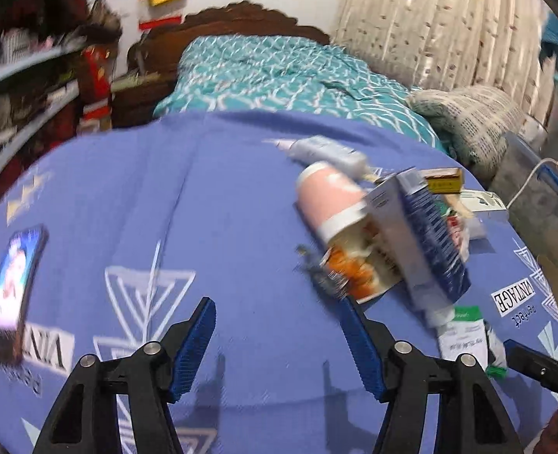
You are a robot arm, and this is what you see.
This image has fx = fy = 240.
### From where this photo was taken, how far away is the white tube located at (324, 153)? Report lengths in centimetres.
31.9 centimetres

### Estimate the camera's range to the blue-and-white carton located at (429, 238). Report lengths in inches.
6.2 inches

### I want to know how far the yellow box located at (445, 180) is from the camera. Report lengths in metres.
0.231 metres

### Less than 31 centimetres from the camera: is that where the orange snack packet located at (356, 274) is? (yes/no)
yes

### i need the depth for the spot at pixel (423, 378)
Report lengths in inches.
2.1 inches

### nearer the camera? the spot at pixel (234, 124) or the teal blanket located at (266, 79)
the spot at pixel (234, 124)

